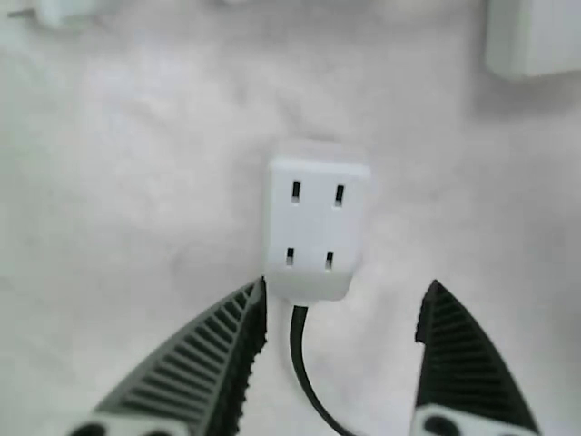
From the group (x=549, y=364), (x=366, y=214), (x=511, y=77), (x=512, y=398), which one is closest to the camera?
(x=512, y=398)

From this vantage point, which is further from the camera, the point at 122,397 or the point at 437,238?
the point at 437,238

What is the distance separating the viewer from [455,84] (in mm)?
121

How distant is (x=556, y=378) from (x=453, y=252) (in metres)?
0.08

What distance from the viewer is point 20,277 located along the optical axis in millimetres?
145

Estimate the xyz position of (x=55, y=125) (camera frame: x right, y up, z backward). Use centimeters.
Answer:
(-7.1, 2.7, -12.3)

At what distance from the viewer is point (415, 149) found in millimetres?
129

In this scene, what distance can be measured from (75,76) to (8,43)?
0.064 ft

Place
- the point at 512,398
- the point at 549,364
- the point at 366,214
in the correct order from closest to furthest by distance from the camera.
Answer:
the point at 512,398, the point at 366,214, the point at 549,364

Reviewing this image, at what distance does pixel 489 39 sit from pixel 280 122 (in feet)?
0.21

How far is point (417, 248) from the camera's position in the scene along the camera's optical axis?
0.472ft

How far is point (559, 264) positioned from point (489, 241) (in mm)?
29

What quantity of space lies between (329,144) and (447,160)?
38 millimetres

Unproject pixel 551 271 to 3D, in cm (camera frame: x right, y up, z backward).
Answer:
(9.4, -1.9, -14.9)

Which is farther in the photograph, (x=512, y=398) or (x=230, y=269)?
(x=230, y=269)

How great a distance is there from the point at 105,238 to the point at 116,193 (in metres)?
0.02

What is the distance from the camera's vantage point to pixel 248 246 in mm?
142

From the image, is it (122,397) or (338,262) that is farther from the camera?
(338,262)

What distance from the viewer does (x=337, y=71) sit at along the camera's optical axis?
0.391 feet

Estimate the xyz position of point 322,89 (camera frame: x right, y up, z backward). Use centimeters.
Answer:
(0.9, 3.8, -12.1)

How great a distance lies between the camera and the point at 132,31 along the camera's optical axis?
0.11m

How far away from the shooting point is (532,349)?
6.46 inches

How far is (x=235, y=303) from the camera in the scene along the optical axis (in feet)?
0.36
